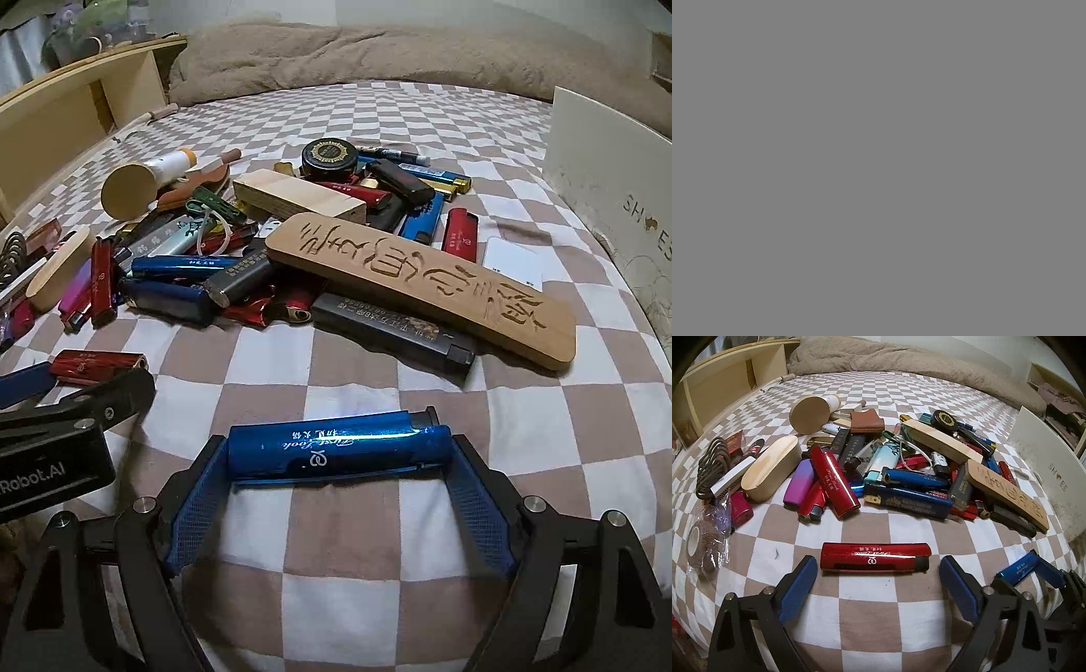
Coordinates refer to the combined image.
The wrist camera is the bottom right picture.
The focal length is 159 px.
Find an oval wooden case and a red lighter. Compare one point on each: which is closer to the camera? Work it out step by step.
Oval wooden case: at (772, 471), depth ≈ 12.8 cm
Red lighter: at (875, 557), depth ≈ 10.4 cm
Comparison: 10.4 < 12.8
Closer to the camera: red lighter
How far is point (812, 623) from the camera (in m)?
0.080
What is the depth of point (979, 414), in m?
0.339
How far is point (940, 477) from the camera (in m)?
0.172
